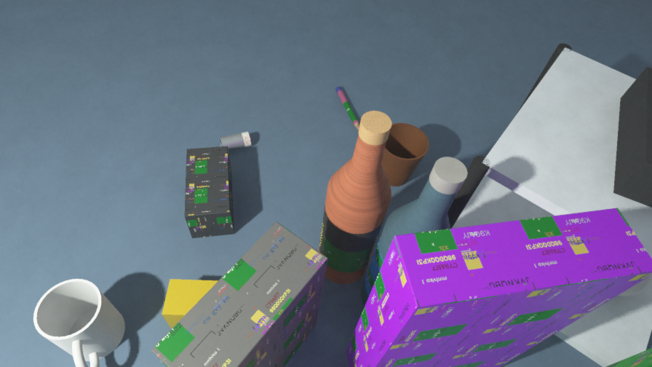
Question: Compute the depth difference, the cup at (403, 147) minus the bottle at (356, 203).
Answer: 0.274 m

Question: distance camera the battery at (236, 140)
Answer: 0.750 m

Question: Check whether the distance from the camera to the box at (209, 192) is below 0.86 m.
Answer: Yes

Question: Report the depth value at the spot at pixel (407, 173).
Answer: 0.711 m

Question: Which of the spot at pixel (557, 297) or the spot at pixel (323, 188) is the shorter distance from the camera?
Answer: The spot at pixel (557, 297)

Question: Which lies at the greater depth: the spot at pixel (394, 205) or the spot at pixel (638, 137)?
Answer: The spot at pixel (394, 205)

